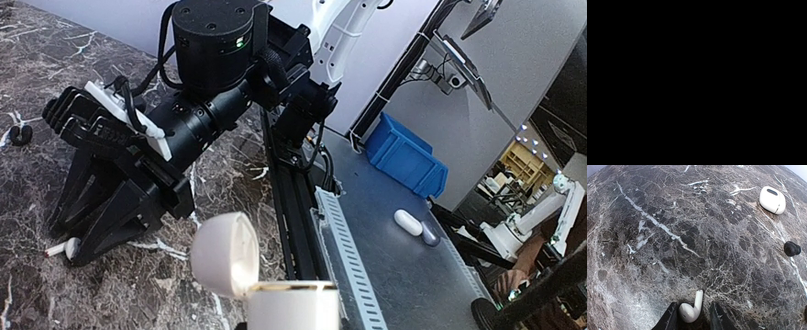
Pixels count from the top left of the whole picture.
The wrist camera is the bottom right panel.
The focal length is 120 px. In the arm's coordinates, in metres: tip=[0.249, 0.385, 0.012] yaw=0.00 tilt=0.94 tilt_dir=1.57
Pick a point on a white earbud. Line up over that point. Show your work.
White earbud: pixel (689, 311)
Where the gripper would land: (694, 307)
Offset right in the picture ≈ -0.005 m
Offset up in the picture ≈ -0.003 m
Picture right, in the arm's axes = (cos(yaw), sin(yaw)) = (cos(0.00), sin(0.00)) = (1.000, 0.000)
Picture up, in the arm's axes = (-sin(yaw), cos(yaw)) = (0.000, 1.000)
Move = offset right * picture right + offset up * picture up = -0.005 * (1.000, 0.000) + (-0.003) * (0.000, 1.000) = (-0.005, -0.003) m
New position = tip + move = (0.249, 0.385) + (-0.005, -0.003) = (0.244, 0.382) m
Distance to move = sqrt((-0.005)^2 + (-0.003)^2) = 0.006 m
Lined up before the move (within 0.02 m)? 0.006 < 0.02, so yes
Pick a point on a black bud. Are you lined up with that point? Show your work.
Black bud: pixel (792, 248)
Where the gripper would land: (694, 307)
Offset right in the picture ≈ 0.117 m
Offset up in the picture ≈ 0.051 m
Picture right, in the arm's axes = (cos(yaw), sin(yaw)) = (cos(0.00), sin(0.00)) = (1.000, 0.000)
Picture up, in the arm's axes = (-sin(yaw), cos(yaw)) = (0.000, 1.000)
Move = offset right * picture right + offset up * picture up = 0.117 * (1.000, 0.000) + 0.051 * (0.000, 1.000) = (0.117, 0.051) m
New position = tip + move = (0.249, 0.385) + (0.117, 0.051) = (0.366, 0.436) m
Distance to move = sqrt(0.117^2 + 0.051^2) = 0.128 m
Lined up (within 0.02 m)? 0.128 >= 0.02, so no
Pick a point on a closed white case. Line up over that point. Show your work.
Closed white case: pixel (772, 199)
Where the gripper would land: (694, 307)
Offset right in the picture ≈ 0.114 m
Offset up in the picture ≈ 0.126 m
Picture right, in the arm's axes = (cos(yaw), sin(yaw)) = (cos(0.00), sin(0.00)) = (1.000, 0.000)
Picture up, in the arm's axes = (-sin(yaw), cos(yaw)) = (0.000, 1.000)
Move = offset right * picture right + offset up * picture up = 0.114 * (1.000, 0.000) + 0.126 * (0.000, 1.000) = (0.114, 0.126) m
New position = tip + move = (0.249, 0.385) + (0.114, 0.126) = (0.363, 0.511) m
Distance to move = sqrt(0.114^2 + 0.126^2) = 0.170 m
Lined up before the move (within 0.02 m)? 0.170 >= 0.02, so no
